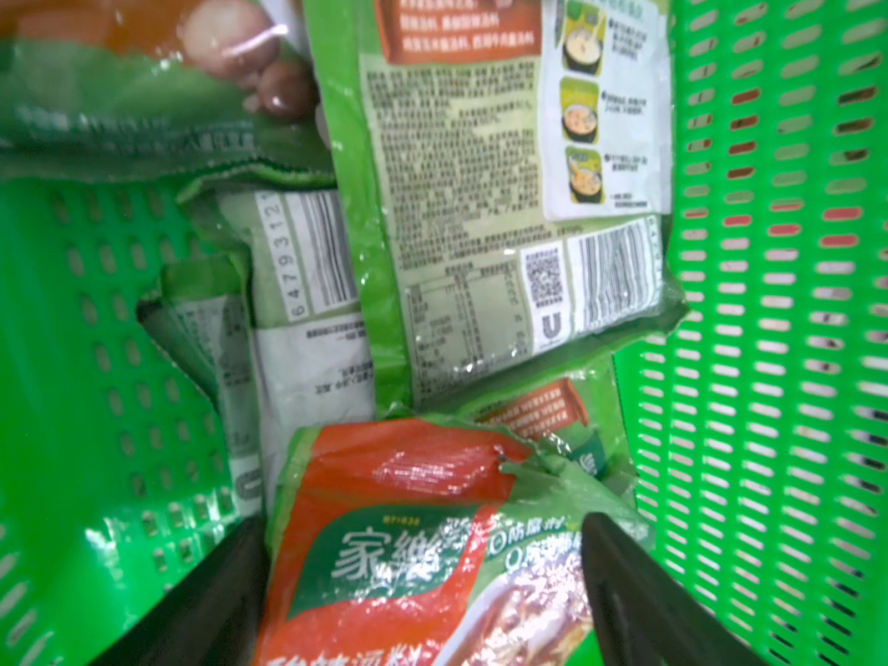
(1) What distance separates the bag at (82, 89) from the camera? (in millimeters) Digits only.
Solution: 72
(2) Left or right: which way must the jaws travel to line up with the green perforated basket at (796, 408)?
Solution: right
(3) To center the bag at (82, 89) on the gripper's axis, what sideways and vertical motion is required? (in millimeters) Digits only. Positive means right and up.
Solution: [-67, 94]
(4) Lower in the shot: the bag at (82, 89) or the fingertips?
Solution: the fingertips
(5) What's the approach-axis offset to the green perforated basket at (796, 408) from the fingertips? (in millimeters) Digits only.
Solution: 36
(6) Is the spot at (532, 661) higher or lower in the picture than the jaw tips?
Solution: lower
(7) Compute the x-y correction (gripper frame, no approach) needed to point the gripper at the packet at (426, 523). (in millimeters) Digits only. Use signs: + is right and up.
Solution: [0, 9]
